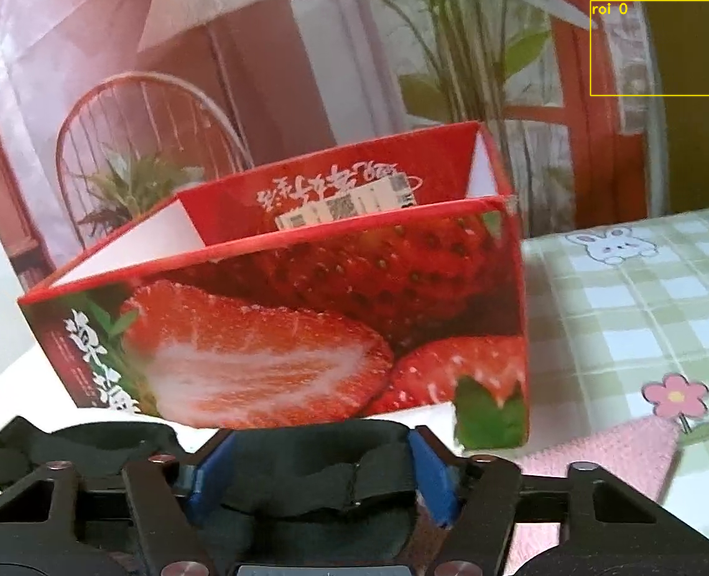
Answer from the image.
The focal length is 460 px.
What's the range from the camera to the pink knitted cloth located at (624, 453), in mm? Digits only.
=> 179
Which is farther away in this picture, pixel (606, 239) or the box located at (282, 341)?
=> pixel (606, 239)
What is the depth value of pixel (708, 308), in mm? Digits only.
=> 272
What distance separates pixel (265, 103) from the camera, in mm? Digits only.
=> 555
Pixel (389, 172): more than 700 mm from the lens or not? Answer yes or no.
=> No.
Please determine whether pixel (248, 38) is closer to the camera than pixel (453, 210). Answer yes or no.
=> No.
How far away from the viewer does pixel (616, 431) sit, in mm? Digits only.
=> 195
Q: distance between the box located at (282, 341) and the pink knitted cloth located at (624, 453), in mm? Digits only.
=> 173
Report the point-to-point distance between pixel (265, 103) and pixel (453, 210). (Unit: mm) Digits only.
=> 457
